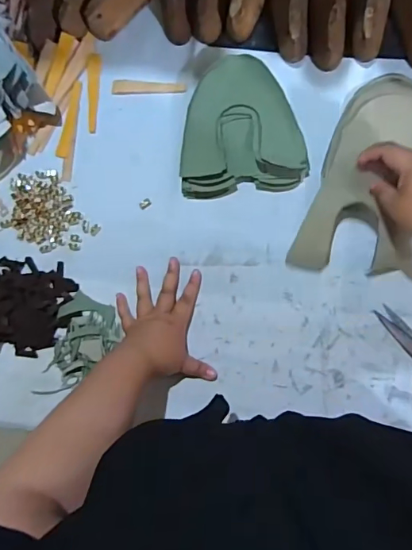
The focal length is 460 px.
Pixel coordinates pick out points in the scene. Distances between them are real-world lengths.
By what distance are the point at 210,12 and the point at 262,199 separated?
0.889 feet

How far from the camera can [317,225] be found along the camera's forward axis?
623 millimetres

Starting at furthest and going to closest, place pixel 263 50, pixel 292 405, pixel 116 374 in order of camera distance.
pixel 263 50
pixel 292 405
pixel 116 374

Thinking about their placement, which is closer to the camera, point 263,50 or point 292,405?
point 292,405

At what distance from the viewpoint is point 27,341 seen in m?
0.676

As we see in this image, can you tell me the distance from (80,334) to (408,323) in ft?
1.478

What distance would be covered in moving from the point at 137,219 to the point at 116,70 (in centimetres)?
23.5

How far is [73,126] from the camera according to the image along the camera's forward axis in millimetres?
709

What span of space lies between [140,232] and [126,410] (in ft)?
0.882

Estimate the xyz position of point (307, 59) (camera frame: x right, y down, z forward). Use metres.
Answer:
(0.145, -0.306, 0.657)

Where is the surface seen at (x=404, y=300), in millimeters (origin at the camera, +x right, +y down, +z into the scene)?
(264, 34, 601)

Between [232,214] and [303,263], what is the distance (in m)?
0.121

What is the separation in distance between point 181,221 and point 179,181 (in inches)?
2.34

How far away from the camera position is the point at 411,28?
1.962 ft

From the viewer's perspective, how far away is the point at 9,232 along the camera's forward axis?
0.705m

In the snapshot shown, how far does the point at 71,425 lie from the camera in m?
0.445

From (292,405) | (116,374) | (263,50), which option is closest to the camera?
(116,374)

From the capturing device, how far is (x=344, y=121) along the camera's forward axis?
0.628 metres

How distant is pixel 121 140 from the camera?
69.0 cm

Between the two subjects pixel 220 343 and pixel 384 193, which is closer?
pixel 384 193

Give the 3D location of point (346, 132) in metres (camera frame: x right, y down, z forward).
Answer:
(0.191, -0.193, 0.621)

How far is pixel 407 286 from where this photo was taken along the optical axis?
1.971ft

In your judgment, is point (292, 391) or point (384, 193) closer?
point (384, 193)
